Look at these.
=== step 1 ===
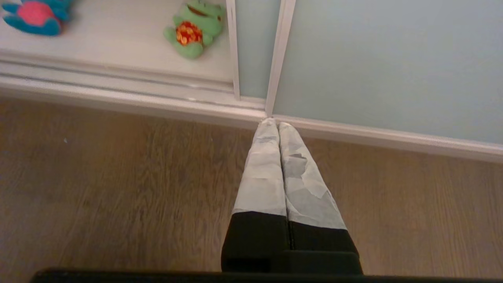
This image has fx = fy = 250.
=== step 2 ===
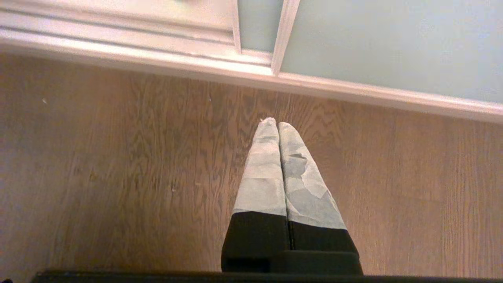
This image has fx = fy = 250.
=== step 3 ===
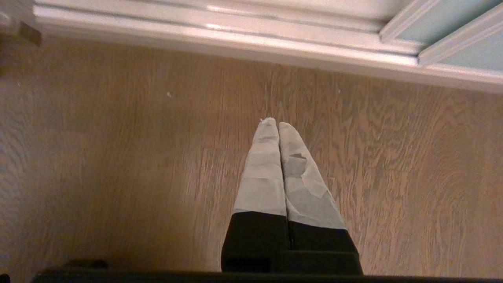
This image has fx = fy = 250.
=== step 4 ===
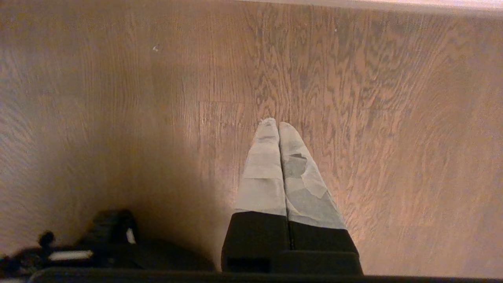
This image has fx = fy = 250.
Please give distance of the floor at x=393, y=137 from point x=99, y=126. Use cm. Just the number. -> 72
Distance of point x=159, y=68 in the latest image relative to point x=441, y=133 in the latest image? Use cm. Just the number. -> 71
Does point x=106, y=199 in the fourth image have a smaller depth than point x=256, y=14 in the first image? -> No.
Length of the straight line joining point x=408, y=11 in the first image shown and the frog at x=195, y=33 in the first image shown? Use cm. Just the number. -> 50
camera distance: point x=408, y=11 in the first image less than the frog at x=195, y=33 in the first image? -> Yes.
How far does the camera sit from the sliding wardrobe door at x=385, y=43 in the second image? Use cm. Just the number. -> 39
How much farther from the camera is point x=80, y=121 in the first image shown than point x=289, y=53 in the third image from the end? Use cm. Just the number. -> 26
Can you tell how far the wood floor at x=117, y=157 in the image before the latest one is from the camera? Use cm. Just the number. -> 59
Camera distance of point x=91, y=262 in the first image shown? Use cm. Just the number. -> 60
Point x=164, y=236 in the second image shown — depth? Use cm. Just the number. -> 59
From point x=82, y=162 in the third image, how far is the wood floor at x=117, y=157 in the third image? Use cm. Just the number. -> 8
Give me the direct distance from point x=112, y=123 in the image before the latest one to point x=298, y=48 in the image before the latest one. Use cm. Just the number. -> 46
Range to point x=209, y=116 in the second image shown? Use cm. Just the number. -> 62
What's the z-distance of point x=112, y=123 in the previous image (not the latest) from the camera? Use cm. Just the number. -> 59
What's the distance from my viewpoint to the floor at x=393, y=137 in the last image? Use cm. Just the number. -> 63
